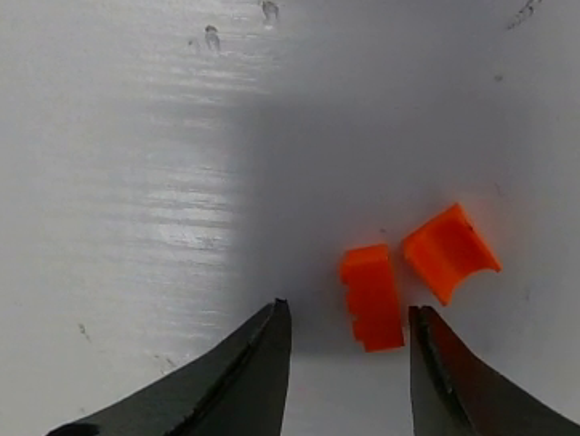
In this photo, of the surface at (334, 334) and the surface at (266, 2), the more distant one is the surface at (334, 334).
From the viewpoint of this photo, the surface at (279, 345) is 13.3cm away.
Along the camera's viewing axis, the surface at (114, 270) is 15.1cm out.
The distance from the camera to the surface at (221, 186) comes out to 14.1cm.
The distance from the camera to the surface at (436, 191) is 13.7cm.
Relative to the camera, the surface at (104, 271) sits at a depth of 15.2cm.
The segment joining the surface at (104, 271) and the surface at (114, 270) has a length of 0.2cm.
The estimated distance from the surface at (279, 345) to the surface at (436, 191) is 4.8cm.
